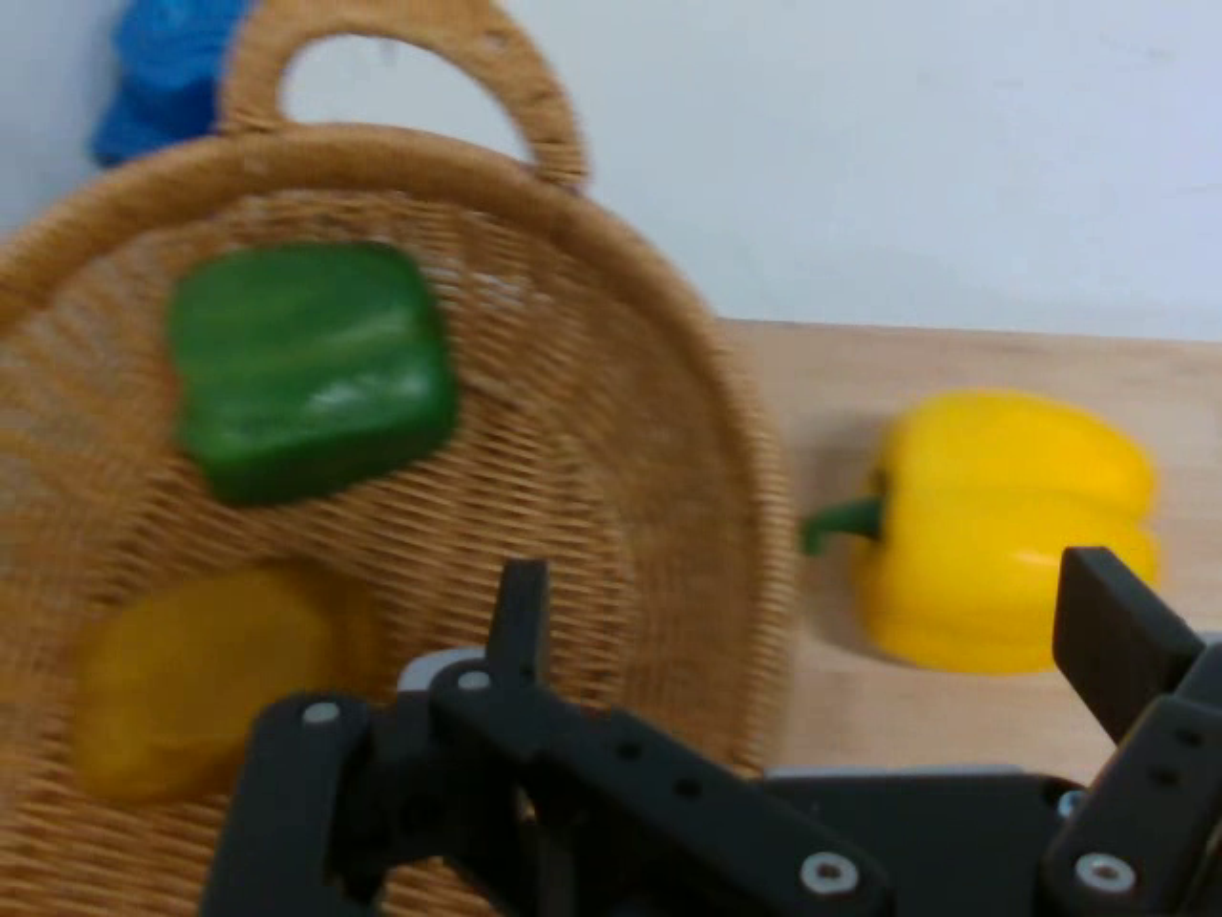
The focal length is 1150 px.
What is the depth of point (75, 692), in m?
0.315
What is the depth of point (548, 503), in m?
0.366
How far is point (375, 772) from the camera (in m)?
0.130
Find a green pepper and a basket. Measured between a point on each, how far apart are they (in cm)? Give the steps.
Green pepper: at (308, 344), depth: about 32.4 cm
Basket: at (613, 453), depth: about 36.6 cm
Offset across the image: about 9.1 cm
Depth offset = 36.6 - 32.4 = 4.2 cm
Total distance = sqrt(offset across the image^2 + depth offset^2) = sqrt(9.1^2 + 4.2^2) = 10.0 cm
